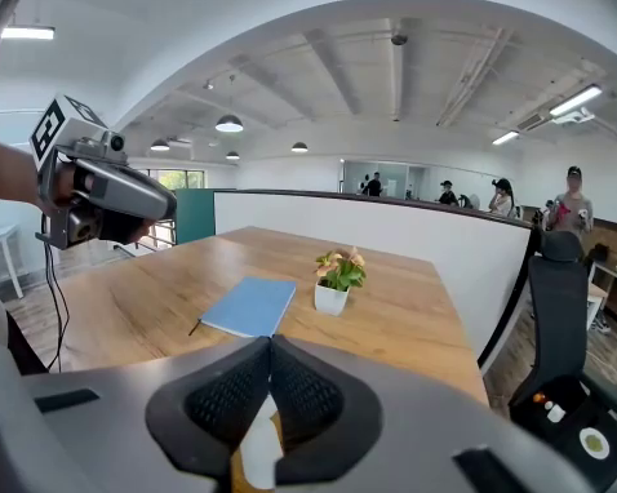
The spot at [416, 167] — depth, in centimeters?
I'd estimate 547.2 cm.
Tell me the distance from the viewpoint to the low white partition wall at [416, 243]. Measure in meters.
Somewhere near 0.861 m.
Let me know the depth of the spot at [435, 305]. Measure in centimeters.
49.9 cm from the camera.
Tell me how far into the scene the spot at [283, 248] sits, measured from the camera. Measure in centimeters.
83.8 cm or so.
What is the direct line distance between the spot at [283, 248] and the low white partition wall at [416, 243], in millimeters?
Best guess: 603 mm.
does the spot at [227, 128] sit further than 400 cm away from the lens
No.
